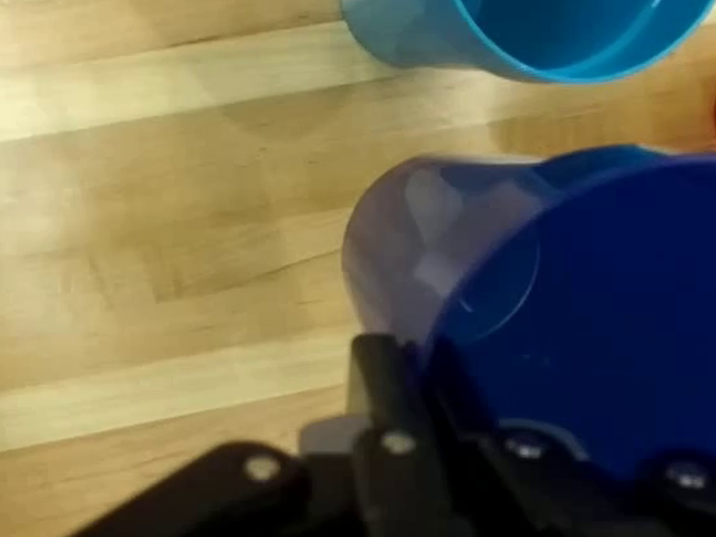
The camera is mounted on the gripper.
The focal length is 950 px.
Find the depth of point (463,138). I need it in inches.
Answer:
17.1 inches
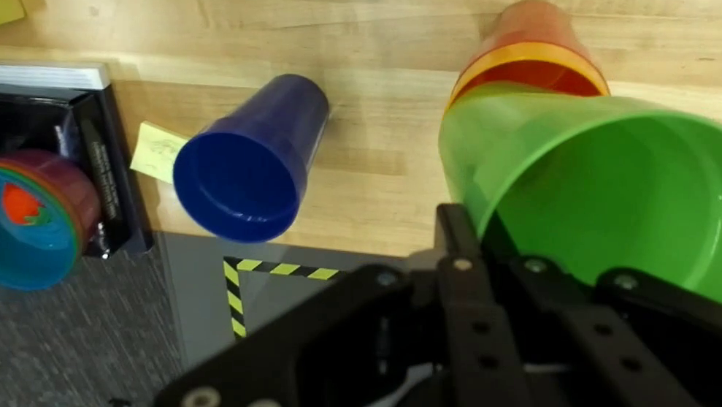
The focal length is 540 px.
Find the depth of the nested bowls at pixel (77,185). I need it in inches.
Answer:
18.7 inches
